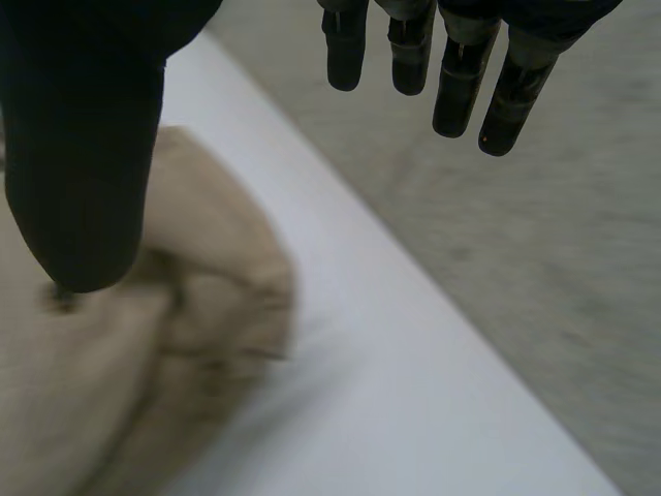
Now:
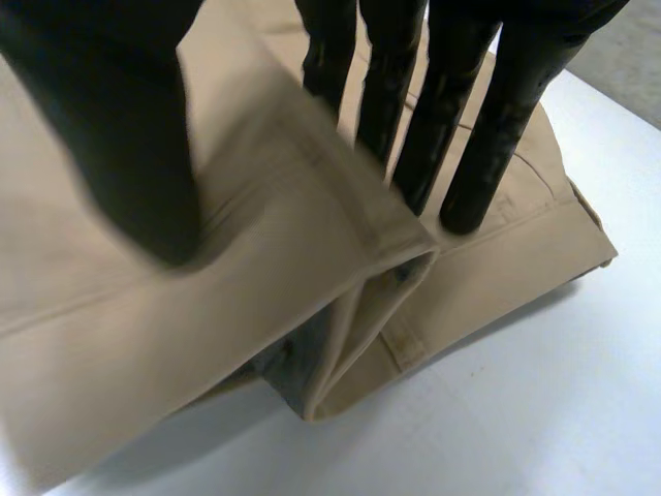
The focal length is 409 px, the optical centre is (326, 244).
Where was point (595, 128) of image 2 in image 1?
[388, 275]
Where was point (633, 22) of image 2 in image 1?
[421, 204]
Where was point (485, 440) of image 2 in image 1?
out of view
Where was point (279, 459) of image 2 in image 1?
out of view
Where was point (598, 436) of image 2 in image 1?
out of view
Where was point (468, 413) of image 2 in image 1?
out of view
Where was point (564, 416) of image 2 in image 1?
out of view
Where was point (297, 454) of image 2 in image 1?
out of view
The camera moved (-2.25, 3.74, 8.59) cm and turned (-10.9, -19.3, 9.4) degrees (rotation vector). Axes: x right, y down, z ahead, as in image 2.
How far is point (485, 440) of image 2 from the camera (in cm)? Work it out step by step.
In image 1: out of view, so can't triangulate
Depth by eye ≈ 17.2 cm
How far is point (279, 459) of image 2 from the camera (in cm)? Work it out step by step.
In image 1: out of view, so can't triangulate
Depth by eye ≈ 14.9 cm
